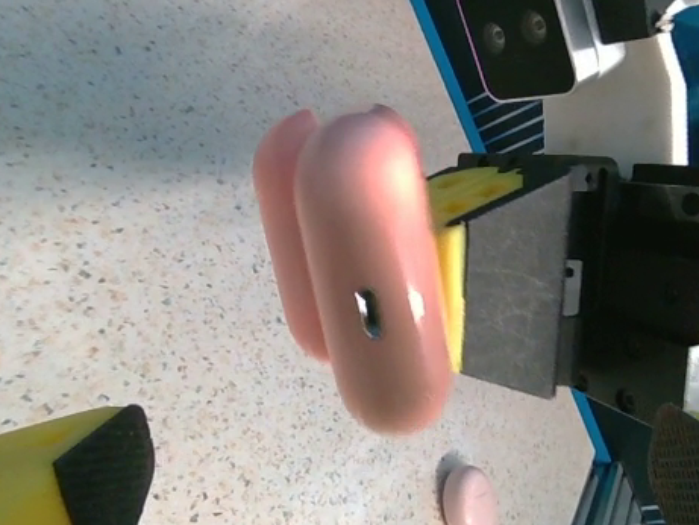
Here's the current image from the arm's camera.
Q1. Measure how far pixel (43,290) and pixel (132,308) are from each other. In cm, please.
A1. 3.9

Q2. I'd like the distance from the camera to pixel (122,103). In cm, please.
A2. 29.9

Q3. quick q: pixel (43,290) farther from cam than pixel (664,355)? True or false?
A3. True

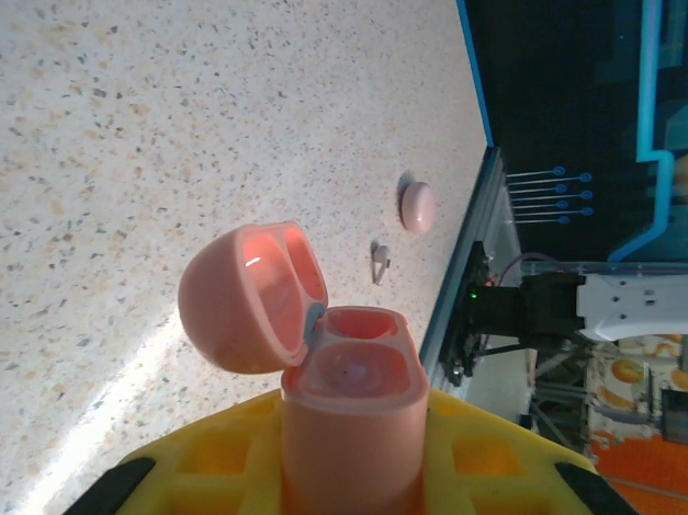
Q4. Measure how far pixel (645,445) and pixel (18,483) are from each other. In cm, please.
A4. 349.2

Q5. I'd like the distance from the camera to pixel (18,483). In cm, please.
A5. 14.7

Q6. quick q: pixel (433,409) farther from cam than pixel (653,403)? True or false?
A6. False

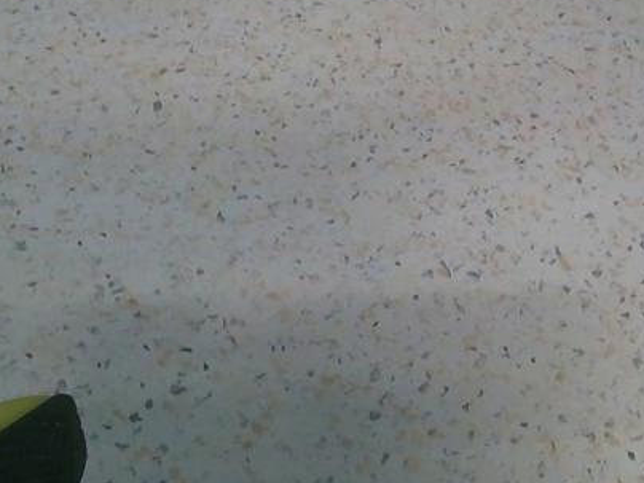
Q7. Measure how far pixel (475,118) and pixel (308,230) are from each other. In cm, please.
A7. 8.4

Q8. I'd like the distance from the camera to pixel (431,247). In cm, please.
A8. 20.1

Q9. quick q: pixel (475,118) farther from cam than pixel (308,230)? True or false?
A9. True

